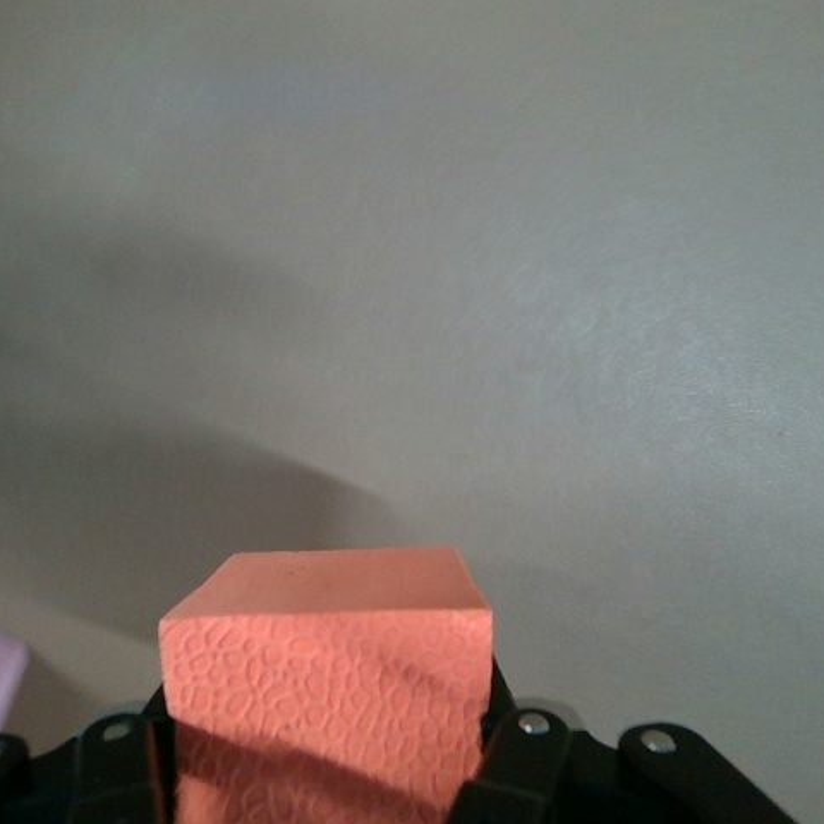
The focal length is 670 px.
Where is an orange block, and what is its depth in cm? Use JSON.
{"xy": [330, 673], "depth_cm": 11.3}
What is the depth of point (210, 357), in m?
0.22
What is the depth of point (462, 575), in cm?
14.1
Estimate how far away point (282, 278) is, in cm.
21.3
